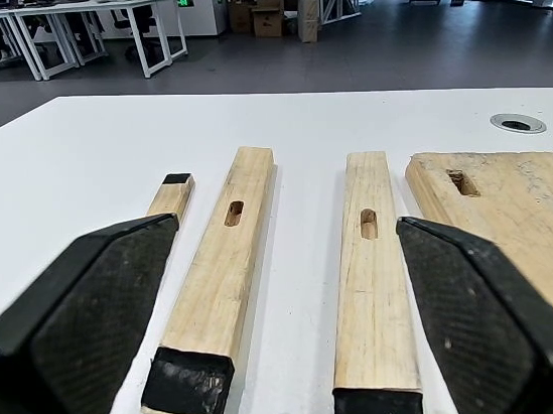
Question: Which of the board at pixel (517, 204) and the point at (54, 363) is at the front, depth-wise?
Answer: In this photo, of the board at pixel (517, 204) and the point at (54, 363), the one closer to the camera is the point at (54, 363).

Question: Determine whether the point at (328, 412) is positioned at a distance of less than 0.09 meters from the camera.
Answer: No.

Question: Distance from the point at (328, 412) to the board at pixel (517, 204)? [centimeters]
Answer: Between the board at pixel (517, 204) and the point at (328, 412), the distance is 17.9 centimeters.

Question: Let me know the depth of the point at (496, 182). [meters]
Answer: The camera sees the point at (496, 182) at a depth of 0.220 meters.

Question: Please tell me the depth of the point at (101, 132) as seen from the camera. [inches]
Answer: The distance between the lens and the point at (101, 132) is 16.0 inches.

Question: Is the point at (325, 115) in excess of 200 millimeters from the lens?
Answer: Yes.

